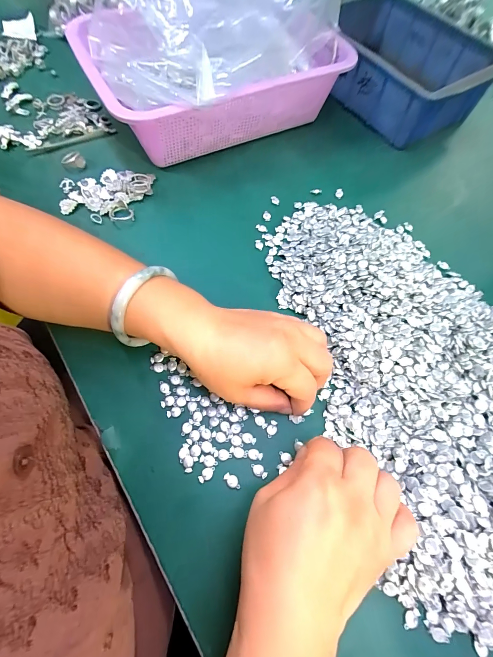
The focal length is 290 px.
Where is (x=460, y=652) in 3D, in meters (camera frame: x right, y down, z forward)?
(0.141, 0.213, 0.192)

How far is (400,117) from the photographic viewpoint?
37.9 centimetres

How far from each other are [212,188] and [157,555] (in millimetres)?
365

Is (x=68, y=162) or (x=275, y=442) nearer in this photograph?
(x=275, y=442)

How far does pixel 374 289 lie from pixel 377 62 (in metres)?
0.326

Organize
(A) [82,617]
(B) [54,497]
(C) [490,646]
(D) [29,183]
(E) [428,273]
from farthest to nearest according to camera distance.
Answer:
(D) [29,183] → (E) [428,273] → (C) [490,646] → (B) [54,497] → (A) [82,617]

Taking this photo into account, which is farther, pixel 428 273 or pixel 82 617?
pixel 428 273

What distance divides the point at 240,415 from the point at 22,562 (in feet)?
0.510

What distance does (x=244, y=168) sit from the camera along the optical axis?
0.370 m

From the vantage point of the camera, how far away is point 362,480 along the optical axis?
180 millimetres

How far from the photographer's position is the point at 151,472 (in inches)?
9.06

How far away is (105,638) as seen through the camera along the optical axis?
134 millimetres

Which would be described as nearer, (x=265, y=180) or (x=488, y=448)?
(x=488, y=448)

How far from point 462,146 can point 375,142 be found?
0.406 feet

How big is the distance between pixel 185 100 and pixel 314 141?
0.684ft

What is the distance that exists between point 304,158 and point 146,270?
11.67 inches

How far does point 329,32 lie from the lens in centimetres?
36.3

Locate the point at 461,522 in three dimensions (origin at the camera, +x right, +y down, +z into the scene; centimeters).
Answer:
(14.5, 13.1, 19.8)

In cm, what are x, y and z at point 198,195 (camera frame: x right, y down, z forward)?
(-5.8, -16.0, 35.2)

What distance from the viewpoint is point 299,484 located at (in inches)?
6.74

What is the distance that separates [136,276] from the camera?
8.40 inches

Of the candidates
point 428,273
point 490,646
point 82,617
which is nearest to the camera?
point 82,617

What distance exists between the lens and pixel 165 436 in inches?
9.40
